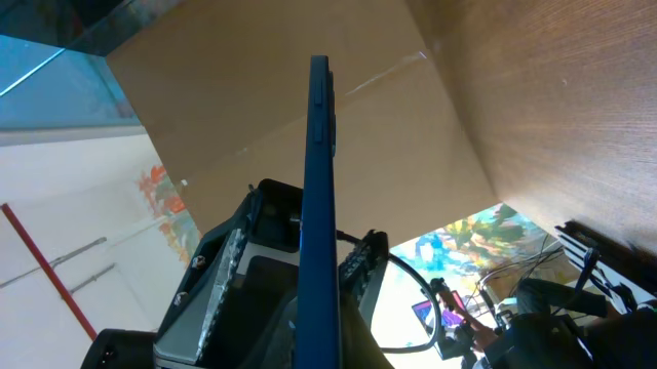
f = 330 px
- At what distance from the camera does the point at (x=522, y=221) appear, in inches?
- 96.6 in
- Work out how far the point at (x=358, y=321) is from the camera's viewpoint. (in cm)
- 7.2 cm
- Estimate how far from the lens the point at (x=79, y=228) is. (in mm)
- 2350 mm
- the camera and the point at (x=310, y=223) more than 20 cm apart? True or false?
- false
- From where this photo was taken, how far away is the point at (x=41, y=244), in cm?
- 214.8 cm
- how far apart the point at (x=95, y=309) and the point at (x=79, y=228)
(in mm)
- 582 mm
